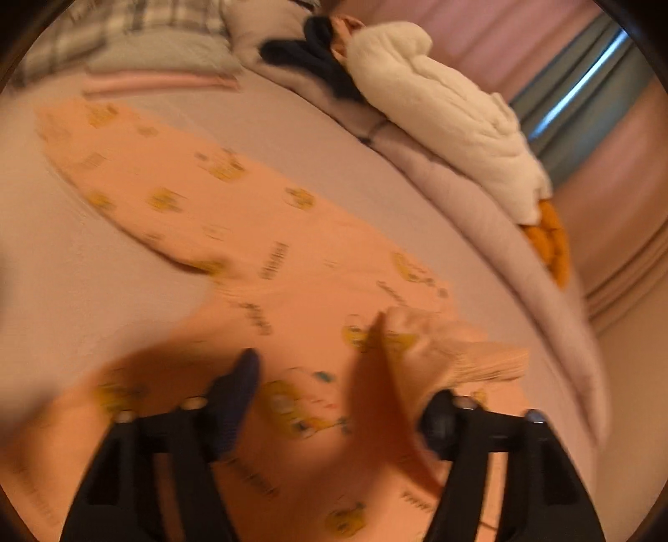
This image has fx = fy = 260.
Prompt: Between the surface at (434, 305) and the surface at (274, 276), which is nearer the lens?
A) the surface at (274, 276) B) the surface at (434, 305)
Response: A

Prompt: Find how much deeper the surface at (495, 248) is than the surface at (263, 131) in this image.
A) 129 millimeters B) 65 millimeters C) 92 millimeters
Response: C

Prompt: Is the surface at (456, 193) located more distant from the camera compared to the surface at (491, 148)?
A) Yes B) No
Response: A

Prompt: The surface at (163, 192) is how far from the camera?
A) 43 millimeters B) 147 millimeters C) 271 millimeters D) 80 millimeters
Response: B

